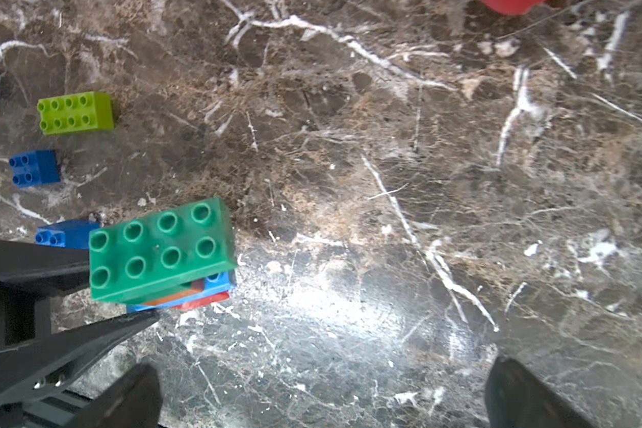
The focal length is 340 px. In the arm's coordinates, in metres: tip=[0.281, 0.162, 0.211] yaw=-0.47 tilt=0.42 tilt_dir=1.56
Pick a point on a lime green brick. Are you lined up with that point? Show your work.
Lime green brick: at (75, 112)
Where the gripper would land: (375, 226)
Gap right in the picture ≈ -0.279 m
Gap up in the picture ≈ 0.093 m
Picture right, in the arm's axes = (cos(yaw), sin(yaw)) = (cos(-0.47), sin(-0.47)) = (0.892, -0.453)
Picture up, in the arm's axes = (-sin(yaw), cos(yaw)) = (0.453, 0.892)
Move = gap right × picture right + gap up × picture up = -0.279 × (0.892, -0.453) + 0.093 × (0.453, 0.892) = (-0.207, 0.209) m
New position = tip + move = (0.281, 0.162) + (-0.207, 0.209) = (0.074, 0.371) m
Length of the move = √((-0.207)² + 0.209²) = 0.294 m
Lined up (within 0.02 m)? 0.294 ≥ 0.02, so no
